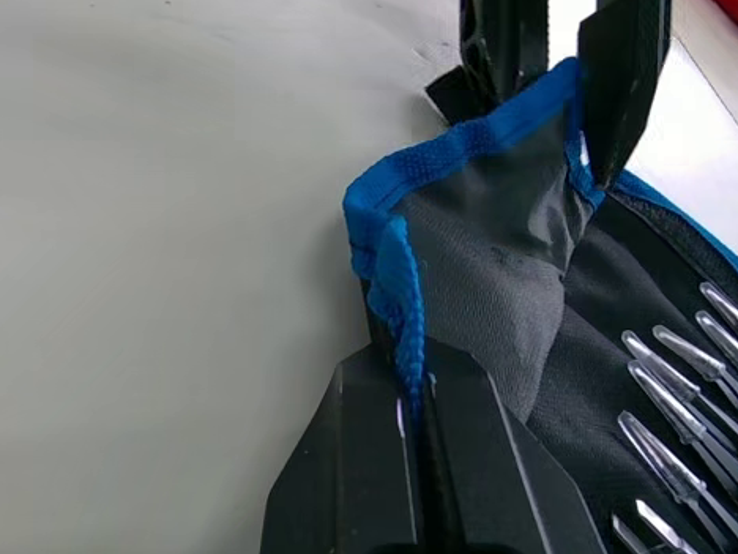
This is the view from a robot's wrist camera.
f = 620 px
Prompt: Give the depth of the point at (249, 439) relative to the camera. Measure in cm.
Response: 9.8 centimeters.

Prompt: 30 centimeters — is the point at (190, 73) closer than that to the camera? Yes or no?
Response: Yes.

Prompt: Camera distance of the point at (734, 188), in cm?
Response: 27.0 centimeters.

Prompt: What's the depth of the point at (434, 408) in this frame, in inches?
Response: 2.8 inches.

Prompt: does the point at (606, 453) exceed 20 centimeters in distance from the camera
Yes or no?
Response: No.

